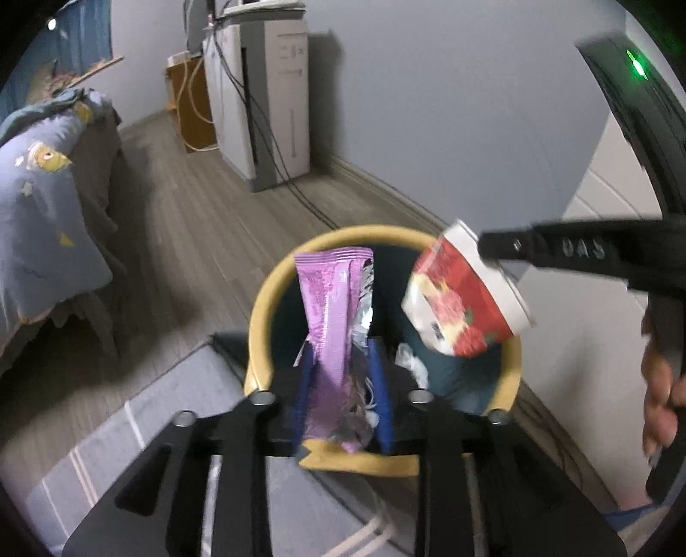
Depth to the surface at column 323, row 302, please. Answer: 0.132 m
How far does the camera sit from the surface at column 242, row 250? Answer: 0.644 m
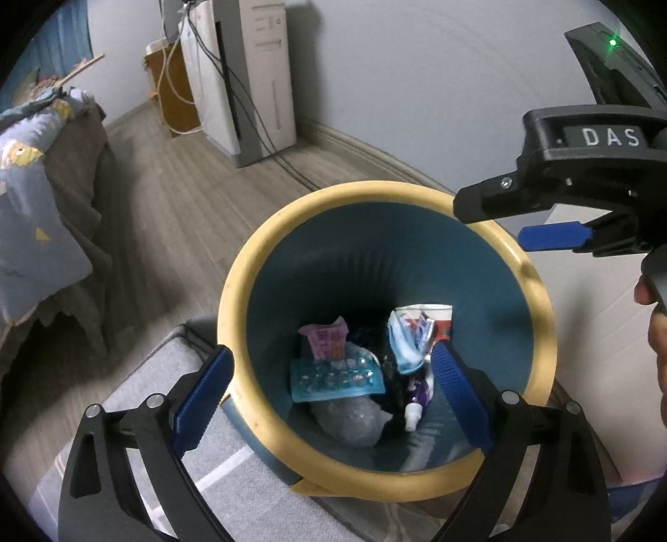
Depth to the surface at column 221, row 220, please. Answer: 0.597 m
How far does the camera sit from the surface at column 242, row 189? Answer: 0.668 m
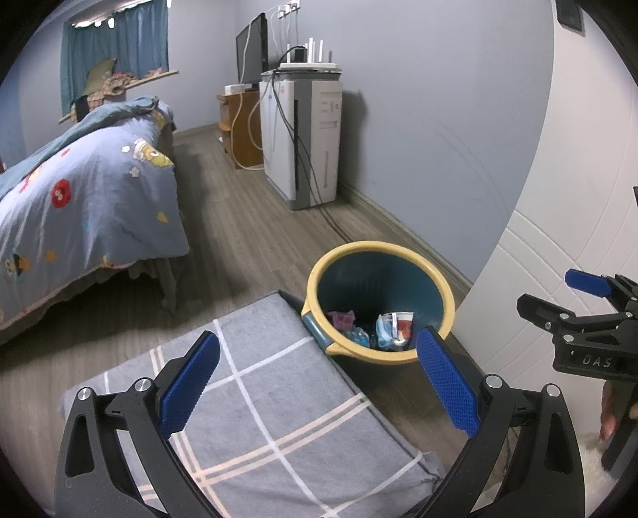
Depth to the surface at column 491, row 315, please. Answer: 0.476 m
How far does the camera sit from the surface at column 400, row 266? Answer: 0.495 m
